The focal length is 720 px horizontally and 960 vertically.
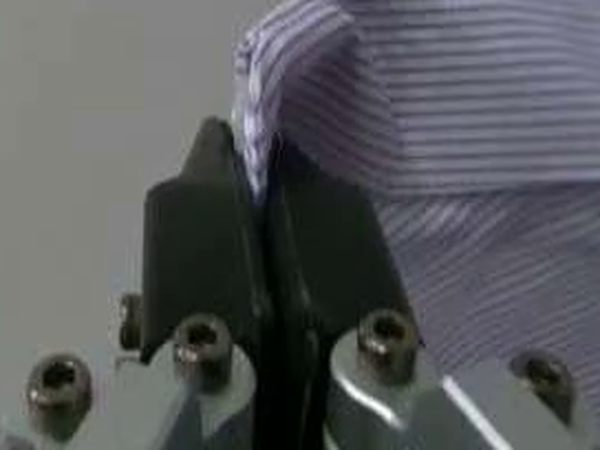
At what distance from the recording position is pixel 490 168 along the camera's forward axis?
175 millimetres

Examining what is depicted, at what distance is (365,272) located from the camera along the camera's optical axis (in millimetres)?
110

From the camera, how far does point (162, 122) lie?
54.9cm

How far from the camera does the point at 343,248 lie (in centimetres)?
11.3

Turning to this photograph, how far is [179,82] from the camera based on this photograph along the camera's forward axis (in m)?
0.549

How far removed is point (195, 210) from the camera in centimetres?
11.7

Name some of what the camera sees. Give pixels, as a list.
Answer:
- striped cloth [576, 124]

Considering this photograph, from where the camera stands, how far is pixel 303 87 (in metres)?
0.140

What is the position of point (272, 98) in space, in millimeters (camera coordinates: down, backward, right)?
(-17, -131, -5)

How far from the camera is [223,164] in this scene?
5.16 inches
